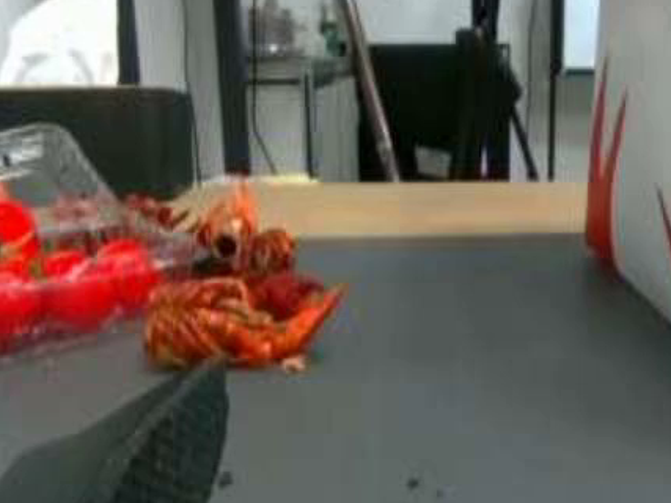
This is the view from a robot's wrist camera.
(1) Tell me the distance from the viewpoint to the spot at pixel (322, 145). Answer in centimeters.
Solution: Somewhere near 211.9 cm.
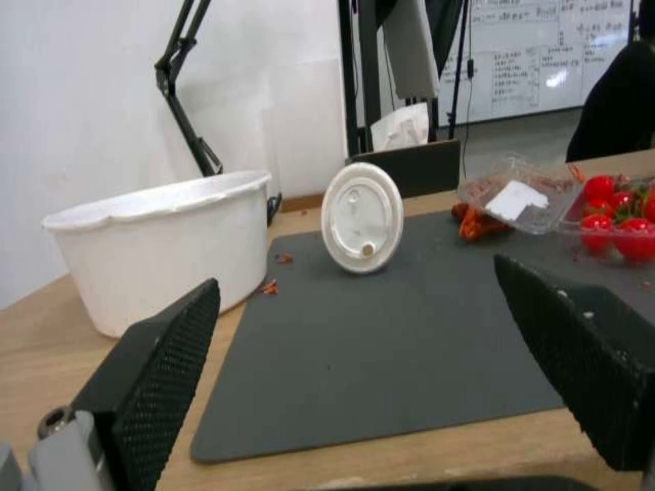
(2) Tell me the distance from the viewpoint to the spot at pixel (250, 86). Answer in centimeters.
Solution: Somewhere near 72.3 cm.
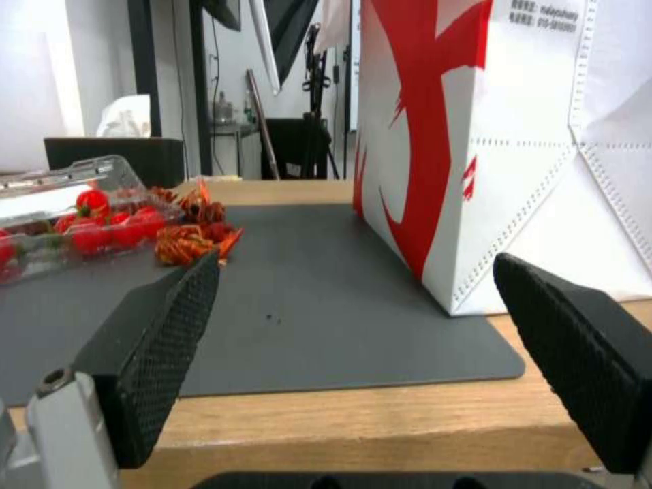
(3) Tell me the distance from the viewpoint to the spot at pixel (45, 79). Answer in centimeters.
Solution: Somewhere near 66.5 cm.
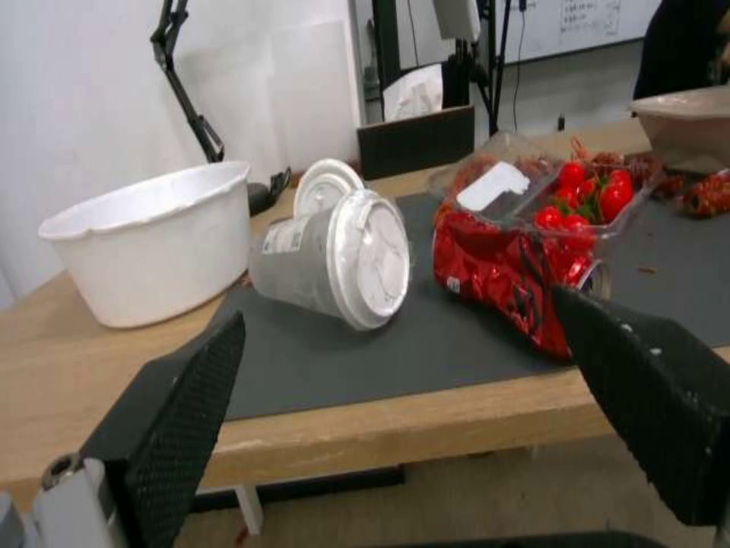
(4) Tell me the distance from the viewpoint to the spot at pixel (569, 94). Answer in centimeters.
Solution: Somewhere near 261.6 cm.
